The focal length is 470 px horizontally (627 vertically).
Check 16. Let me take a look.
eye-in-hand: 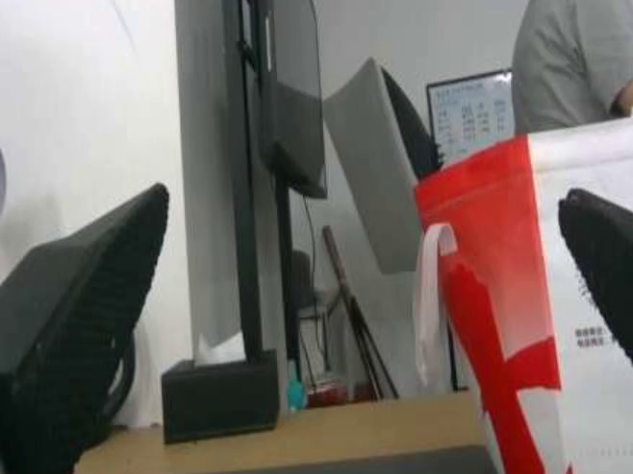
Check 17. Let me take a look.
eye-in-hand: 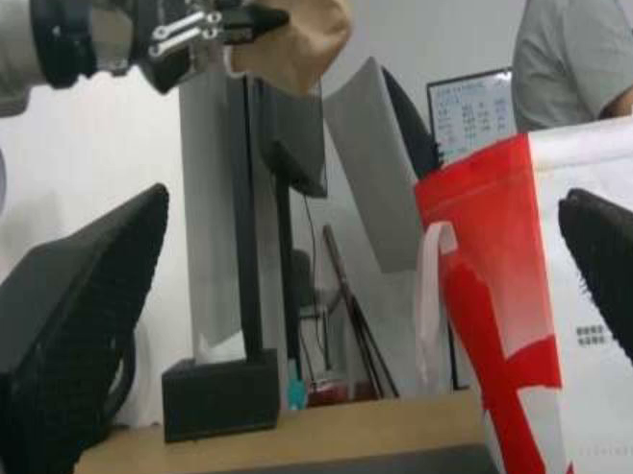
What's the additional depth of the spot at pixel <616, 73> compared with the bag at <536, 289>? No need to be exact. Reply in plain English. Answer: It's 0.6 m farther away.
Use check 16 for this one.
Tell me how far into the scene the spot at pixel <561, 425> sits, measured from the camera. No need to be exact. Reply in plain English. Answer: The depth is 0.4 m.
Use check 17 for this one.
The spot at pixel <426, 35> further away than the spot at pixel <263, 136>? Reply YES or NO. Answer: YES
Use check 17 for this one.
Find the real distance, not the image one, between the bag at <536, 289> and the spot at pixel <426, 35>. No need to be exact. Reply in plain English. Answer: Looks like 2.9 m.
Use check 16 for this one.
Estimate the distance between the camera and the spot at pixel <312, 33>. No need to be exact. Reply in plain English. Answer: Looks like 1.6 m.
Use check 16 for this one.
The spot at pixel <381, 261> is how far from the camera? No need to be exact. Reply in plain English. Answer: Looks like 2.3 m.
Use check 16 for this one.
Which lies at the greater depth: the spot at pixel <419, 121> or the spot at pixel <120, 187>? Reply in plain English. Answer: The spot at pixel <419, 121> is further away.
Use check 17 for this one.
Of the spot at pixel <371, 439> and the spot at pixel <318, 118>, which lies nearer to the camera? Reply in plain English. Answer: The spot at pixel <371, 439>.
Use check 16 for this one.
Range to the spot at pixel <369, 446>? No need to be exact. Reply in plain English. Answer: That's 0.7 m.
